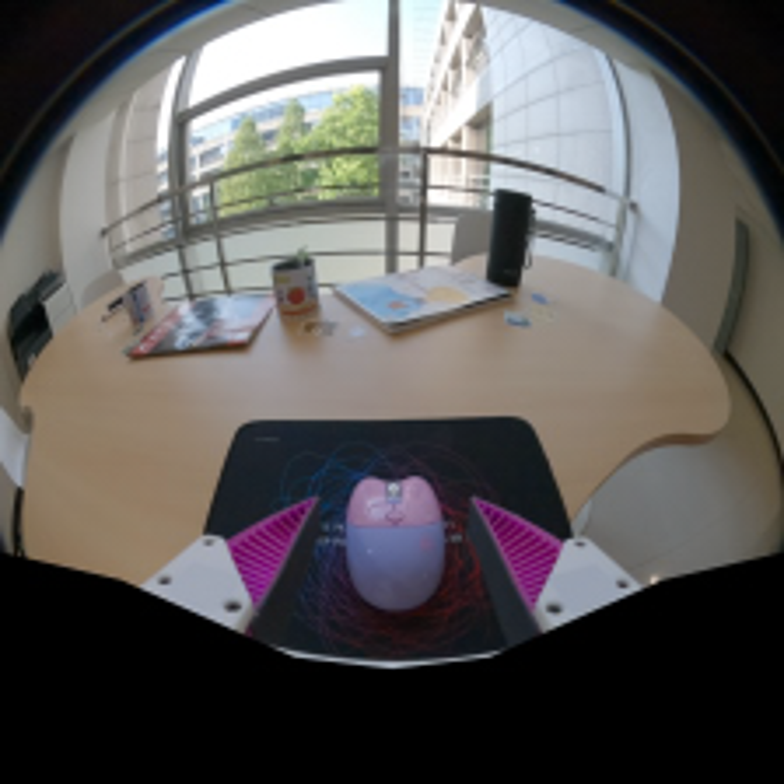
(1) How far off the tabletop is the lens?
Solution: 0.220 meters
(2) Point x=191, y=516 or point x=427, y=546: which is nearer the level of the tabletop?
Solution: Point x=191, y=516
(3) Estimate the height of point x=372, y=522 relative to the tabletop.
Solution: 0.041 meters
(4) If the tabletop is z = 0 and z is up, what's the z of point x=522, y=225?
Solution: 0.145 meters
